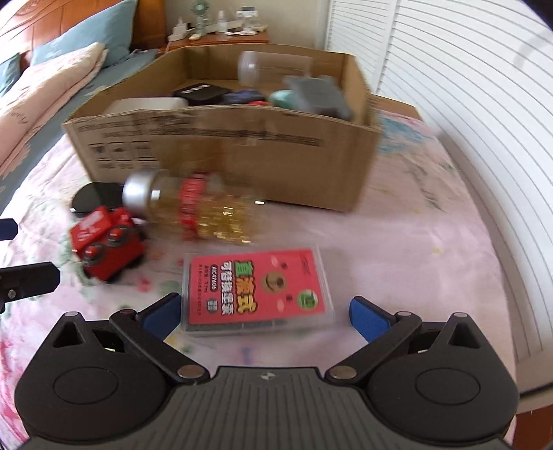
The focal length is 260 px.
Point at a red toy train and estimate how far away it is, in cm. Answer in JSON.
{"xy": [106, 242], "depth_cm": 14.3}
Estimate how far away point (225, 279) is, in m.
0.15
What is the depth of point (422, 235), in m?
0.18
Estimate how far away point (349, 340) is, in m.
0.14
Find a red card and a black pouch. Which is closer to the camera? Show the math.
Red card: at (256, 287), depth ≈ 14.6 cm
Black pouch: at (99, 197), depth ≈ 18.9 cm
Compare the depths: 14.6 < 18.9
Closer: red card
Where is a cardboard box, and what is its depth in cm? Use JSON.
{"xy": [242, 152], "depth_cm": 16.0}
